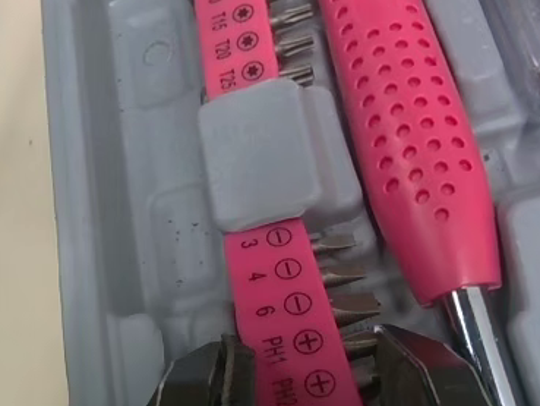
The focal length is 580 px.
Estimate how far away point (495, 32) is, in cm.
12.0
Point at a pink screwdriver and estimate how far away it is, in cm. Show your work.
Position in the image: (417, 148)
Edges: (367, 195), (481, 163)
Apparent size = sqrt((481 - 367)^2 + (195 - 163)^2) = 118 px
Physical size ≈ 2.1 cm
Depth = focal length * physical size / apparent size = 580 * 2.1 / 118 = 10.3 cm
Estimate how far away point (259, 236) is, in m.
0.11
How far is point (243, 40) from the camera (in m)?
0.12
